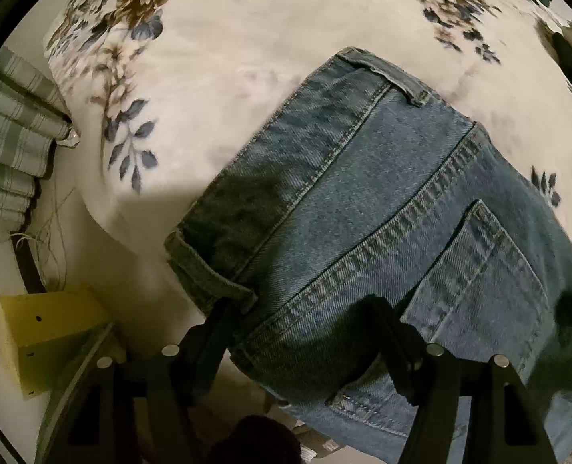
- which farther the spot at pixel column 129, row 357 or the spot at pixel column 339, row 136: The spot at pixel column 129, row 357
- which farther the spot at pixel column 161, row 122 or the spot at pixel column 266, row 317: The spot at pixel column 161, row 122
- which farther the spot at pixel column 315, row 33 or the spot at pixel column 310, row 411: The spot at pixel column 315, row 33
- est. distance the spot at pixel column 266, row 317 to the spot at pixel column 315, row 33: 18.5 cm
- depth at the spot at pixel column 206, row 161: 14.6 cm
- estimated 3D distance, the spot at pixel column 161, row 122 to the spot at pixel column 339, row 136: 13.0 cm
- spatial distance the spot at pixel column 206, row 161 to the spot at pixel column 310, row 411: 16.0 cm
